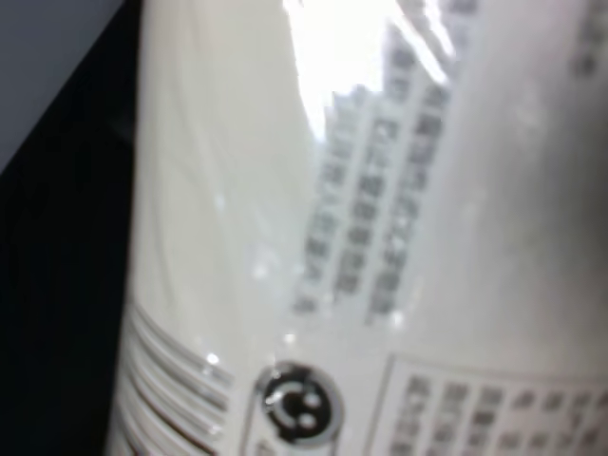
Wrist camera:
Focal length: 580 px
Prompt: I want to know how far the point at (132, 28) is from the camera. In inches, please.
Response: Approximately 19.8 in.

Prompt: Could you figure out which of the point at (31, 50) and the point at (123, 236) is farther away?
Response: The point at (31, 50).

Prompt: please estimate depth for the point at (110, 14)
In inches, please.
Response: Approximately 20.3 in.

Prompt: Could you figure out which of the point at (24, 378) and the point at (59, 53) is farther away?
Response: The point at (59, 53).

Prompt: Between the point at (123, 236) and the point at (24, 378), how far is it (inches)?
Response: Approximately 4.5 in.

Prompt: how far away is the point at (59, 53) from the point at (31, 50)
In inches, please.
Response: Approximately 0.9 in.

